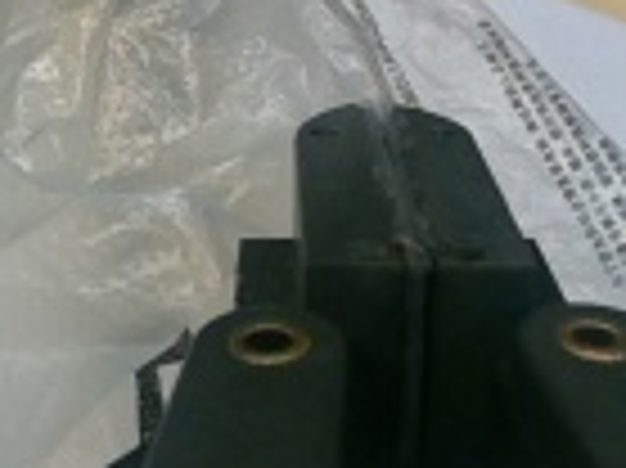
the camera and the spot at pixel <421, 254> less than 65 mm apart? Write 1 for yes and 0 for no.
0
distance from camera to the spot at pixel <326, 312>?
82 mm
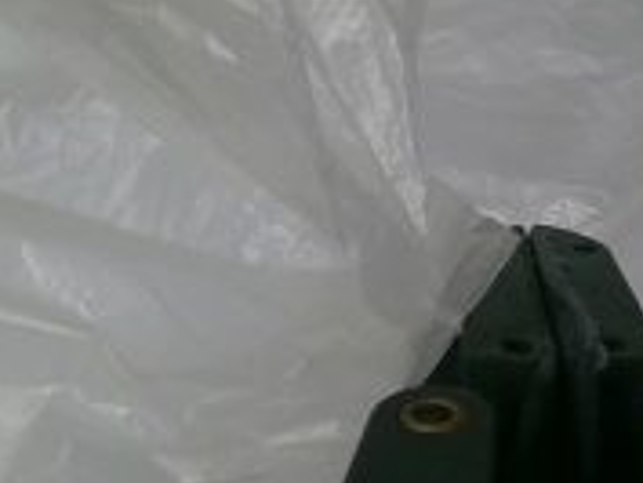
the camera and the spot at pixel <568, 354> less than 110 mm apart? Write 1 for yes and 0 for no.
1
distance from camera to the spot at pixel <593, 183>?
136 mm
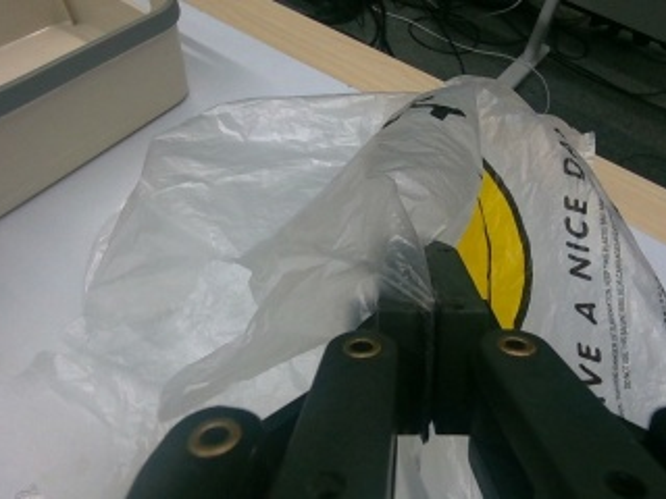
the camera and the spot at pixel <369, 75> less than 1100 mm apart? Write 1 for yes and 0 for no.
1
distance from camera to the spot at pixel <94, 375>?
282 mm
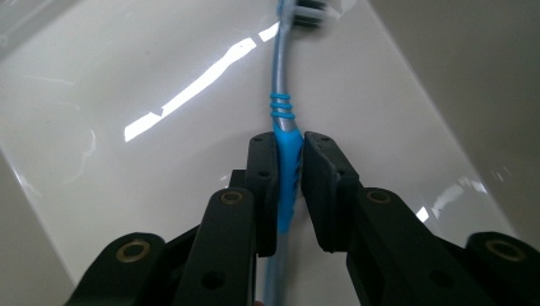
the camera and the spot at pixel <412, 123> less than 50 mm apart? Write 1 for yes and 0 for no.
0
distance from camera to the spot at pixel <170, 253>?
61 mm
